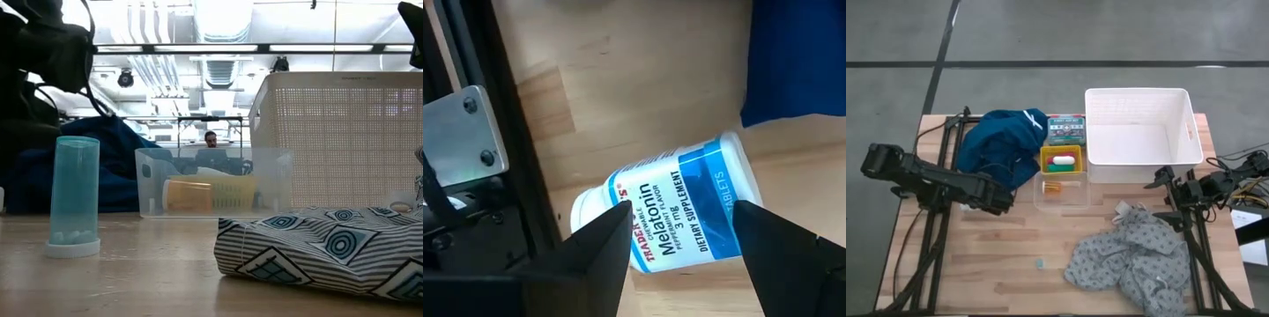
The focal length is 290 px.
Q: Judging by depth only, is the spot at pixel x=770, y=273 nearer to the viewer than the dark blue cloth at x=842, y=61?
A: yes
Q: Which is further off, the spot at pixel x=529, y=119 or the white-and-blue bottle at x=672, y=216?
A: the spot at pixel x=529, y=119
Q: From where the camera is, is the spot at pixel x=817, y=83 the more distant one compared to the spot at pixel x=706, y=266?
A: no
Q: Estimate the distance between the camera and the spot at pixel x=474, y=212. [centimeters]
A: 15 centimetres
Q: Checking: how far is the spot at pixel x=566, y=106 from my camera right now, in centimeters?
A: 17 centimetres
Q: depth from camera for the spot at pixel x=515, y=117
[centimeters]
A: 18 centimetres
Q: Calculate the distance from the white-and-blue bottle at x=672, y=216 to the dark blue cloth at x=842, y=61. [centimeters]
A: 9 centimetres
